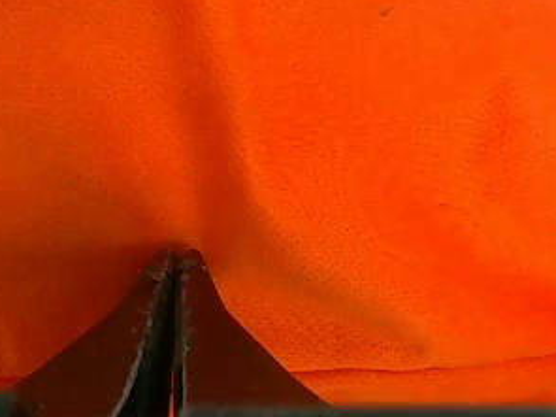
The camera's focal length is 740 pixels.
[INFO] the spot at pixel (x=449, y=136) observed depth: 15.5 centimetres
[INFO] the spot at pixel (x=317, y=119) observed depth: 14.5 centimetres
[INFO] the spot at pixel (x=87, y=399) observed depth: 8.1 centimetres
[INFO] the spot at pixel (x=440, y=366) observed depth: 17.6 centimetres
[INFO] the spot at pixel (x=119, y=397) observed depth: 8.0 centimetres
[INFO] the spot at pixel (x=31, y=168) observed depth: 12.8 centimetres
